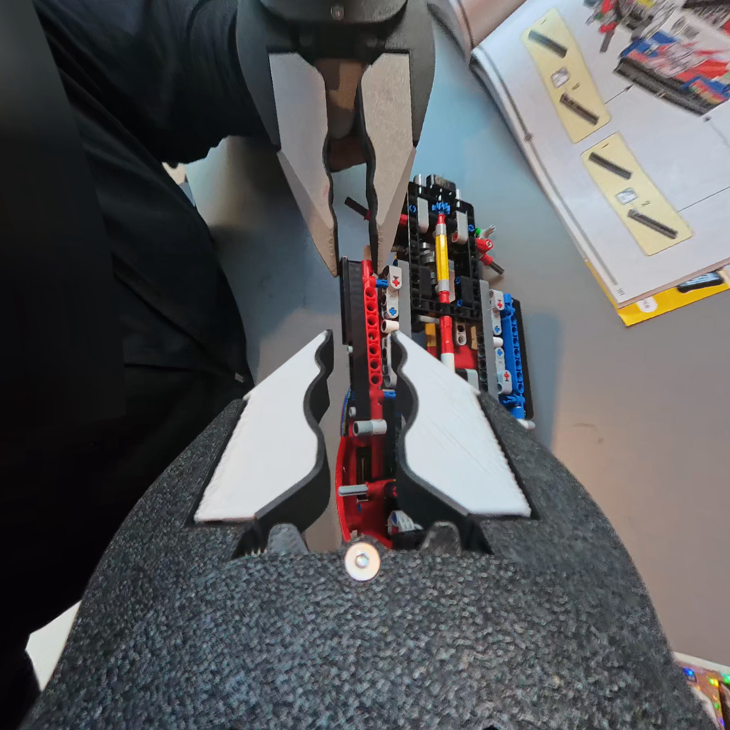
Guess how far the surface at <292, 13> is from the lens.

Maybe 13.8 cm.

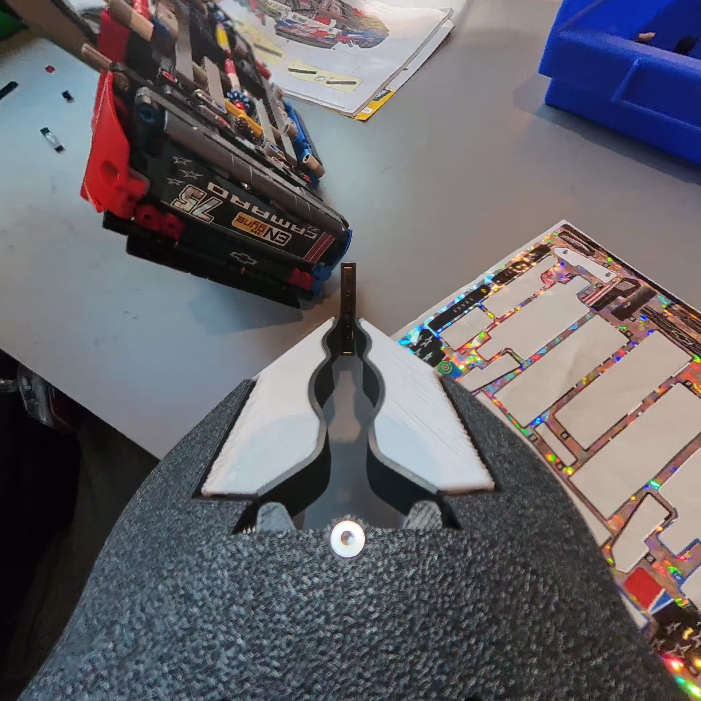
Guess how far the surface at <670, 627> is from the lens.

Maybe 11.9 cm.

